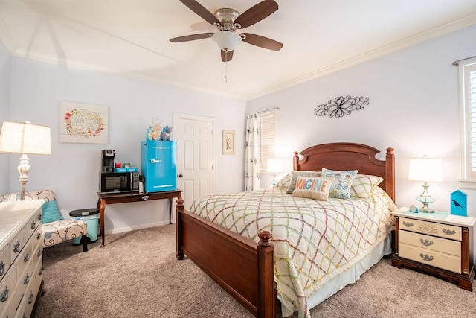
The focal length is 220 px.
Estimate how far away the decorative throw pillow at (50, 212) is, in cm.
300.6
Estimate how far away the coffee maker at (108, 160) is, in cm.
336.7
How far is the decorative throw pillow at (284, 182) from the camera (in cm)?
349.8
